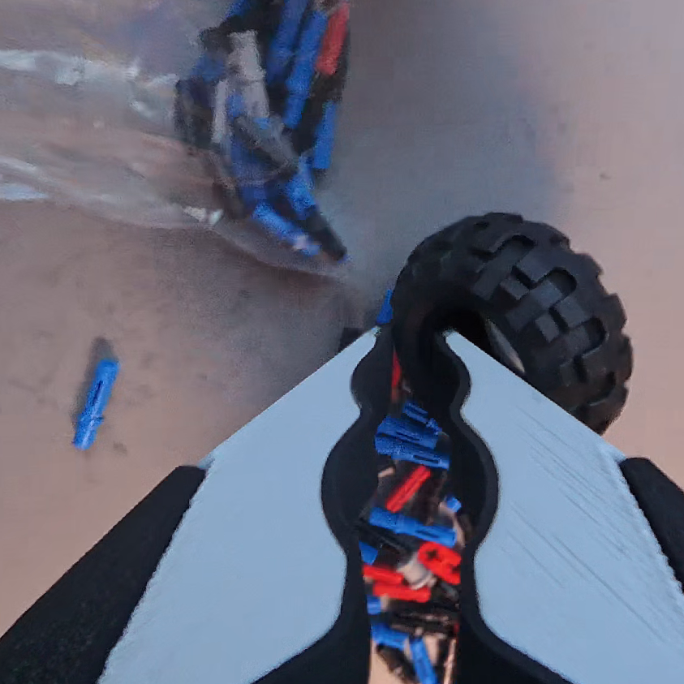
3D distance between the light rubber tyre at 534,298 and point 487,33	2.8 in.
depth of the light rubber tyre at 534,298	4.9 in.
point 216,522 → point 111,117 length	4.7 in.
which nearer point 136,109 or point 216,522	Point 216,522.
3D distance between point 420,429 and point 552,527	3.3 in.
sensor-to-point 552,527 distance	3.1 in.
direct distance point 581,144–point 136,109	4.2 in.
